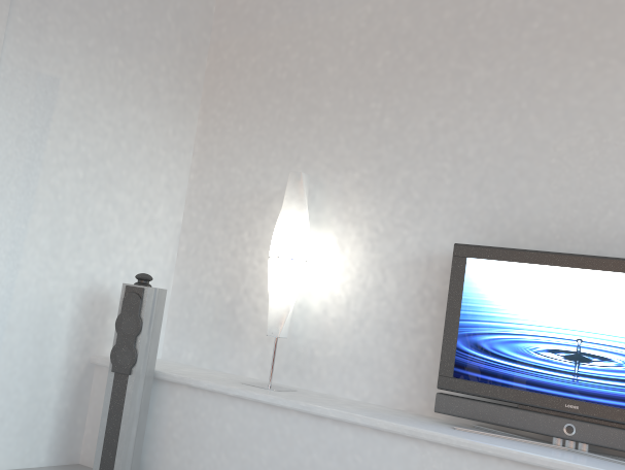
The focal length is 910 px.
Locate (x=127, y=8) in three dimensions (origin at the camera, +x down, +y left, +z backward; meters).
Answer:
(-1.40, 1.14, -5.52)

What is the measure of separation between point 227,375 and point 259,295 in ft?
1.76

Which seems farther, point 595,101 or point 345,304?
point 345,304

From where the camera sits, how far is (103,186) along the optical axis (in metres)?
5.48

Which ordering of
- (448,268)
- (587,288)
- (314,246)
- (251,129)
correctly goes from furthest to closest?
(251,129) → (314,246) → (448,268) → (587,288)

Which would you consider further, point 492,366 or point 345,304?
point 345,304

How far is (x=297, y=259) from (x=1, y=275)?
1.64 meters

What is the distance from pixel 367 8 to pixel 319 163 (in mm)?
994

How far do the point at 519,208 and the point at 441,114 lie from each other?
2.37 feet

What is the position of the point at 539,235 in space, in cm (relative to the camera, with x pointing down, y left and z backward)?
(0, -117, -485)

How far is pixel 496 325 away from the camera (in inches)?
183

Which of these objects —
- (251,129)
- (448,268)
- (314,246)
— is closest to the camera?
(448,268)

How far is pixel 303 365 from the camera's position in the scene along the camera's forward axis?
18.0 feet

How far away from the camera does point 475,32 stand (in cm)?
519

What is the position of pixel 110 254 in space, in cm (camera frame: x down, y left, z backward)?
(12, 125, -558)

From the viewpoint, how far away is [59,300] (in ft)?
17.2

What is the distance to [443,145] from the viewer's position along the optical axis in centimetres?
520

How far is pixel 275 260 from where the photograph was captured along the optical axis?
17.0 feet

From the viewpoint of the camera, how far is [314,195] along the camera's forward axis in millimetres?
5604

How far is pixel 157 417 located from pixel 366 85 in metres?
2.32

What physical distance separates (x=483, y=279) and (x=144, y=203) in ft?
7.43

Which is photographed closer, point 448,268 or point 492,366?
point 492,366

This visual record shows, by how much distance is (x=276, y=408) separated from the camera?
483 cm
